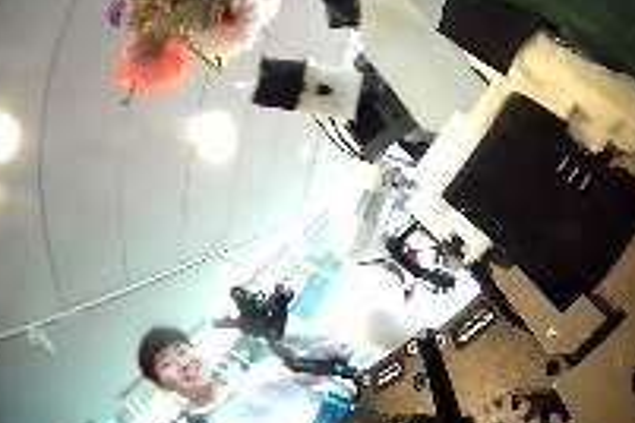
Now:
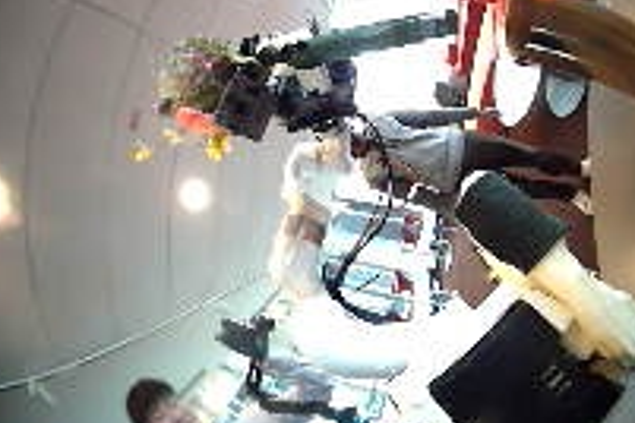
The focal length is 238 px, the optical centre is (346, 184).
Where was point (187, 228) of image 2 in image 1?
[210, 177]
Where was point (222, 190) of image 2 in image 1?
[247, 139]
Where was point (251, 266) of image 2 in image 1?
[270, 215]
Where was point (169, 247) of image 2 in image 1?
[190, 193]
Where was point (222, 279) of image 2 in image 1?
[240, 228]
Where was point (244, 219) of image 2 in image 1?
[266, 170]
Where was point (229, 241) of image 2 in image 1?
[249, 191]
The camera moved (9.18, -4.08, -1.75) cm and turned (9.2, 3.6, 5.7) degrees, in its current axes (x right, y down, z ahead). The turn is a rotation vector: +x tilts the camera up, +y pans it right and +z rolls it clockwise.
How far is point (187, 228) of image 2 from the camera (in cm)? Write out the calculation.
Same point in image 1: (210, 177)
Lens distortion: too large to triangulate
Depth by eye ≈ 185.8 cm
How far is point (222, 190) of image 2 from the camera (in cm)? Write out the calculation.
Same point in image 1: (247, 139)
Lens distortion: too large to triangulate
Depth by eye ≈ 223.5 cm
